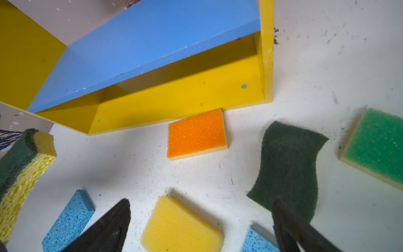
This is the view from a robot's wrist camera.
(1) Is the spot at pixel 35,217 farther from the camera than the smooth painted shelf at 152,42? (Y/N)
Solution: Y
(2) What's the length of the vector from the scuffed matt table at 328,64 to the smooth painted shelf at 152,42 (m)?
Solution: approx 0.284 metres
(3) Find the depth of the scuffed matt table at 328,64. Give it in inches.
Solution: 9.3 inches.
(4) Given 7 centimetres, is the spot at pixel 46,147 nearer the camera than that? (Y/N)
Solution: N
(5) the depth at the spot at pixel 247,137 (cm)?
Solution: 24.4 centimetres from the camera.
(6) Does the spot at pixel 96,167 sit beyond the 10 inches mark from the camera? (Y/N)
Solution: Y
